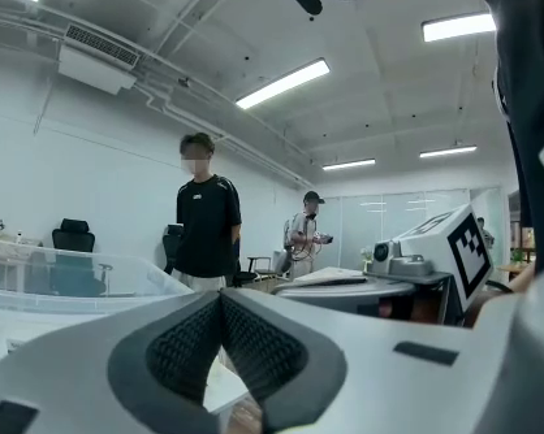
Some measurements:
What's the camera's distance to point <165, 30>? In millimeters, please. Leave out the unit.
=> 1419
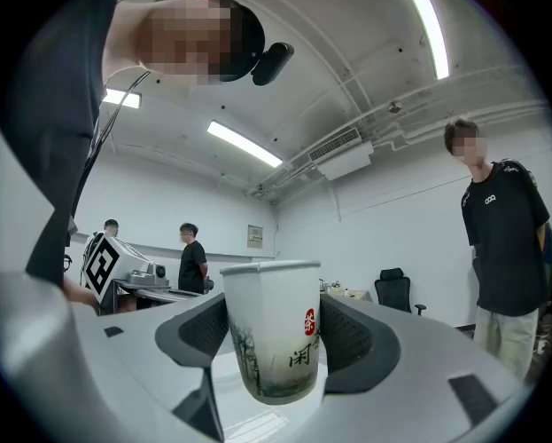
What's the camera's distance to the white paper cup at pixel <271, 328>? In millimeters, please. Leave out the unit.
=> 68
